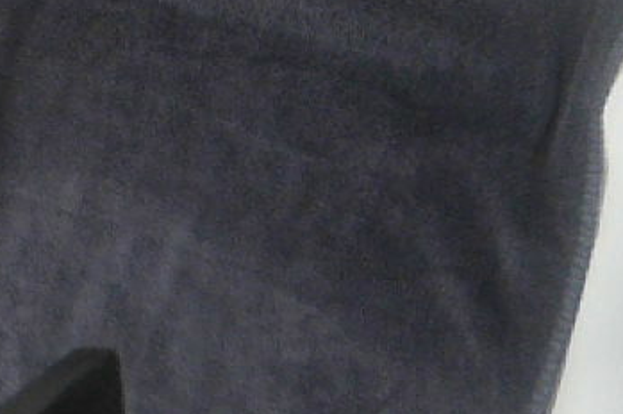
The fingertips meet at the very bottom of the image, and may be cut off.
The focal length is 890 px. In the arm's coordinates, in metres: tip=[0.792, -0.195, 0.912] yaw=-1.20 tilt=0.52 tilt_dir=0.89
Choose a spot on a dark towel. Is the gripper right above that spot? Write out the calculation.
Dark towel: at (195, 124)
Going straight down, the gripper lands at: (524, 315)
Gap right in the image: about -0.125 m
Gap up in the image: about 0.069 m
Image right, in the arm's axes = (cos(yaw), sin(yaw)) = (cos(-1.20), sin(-1.20)) = (0.362, -0.932)
Image up, in the arm's axes = (-sin(yaw), cos(yaw)) = (0.932, 0.362)
Move = gap right * image right + gap up * image up = -0.125 * (0.362, -0.932) + 0.069 * (0.932, 0.362) = (0.019, 0.141) m
New position = tip + move = (0.792, -0.195) + (0.019, 0.141) = (0.811, -0.054) m
Length of the move = sqrt(0.019^2 + 0.141^2) = 0.142 m
Lined up (within 0.02 m)? 0.142 >= 0.02, so no
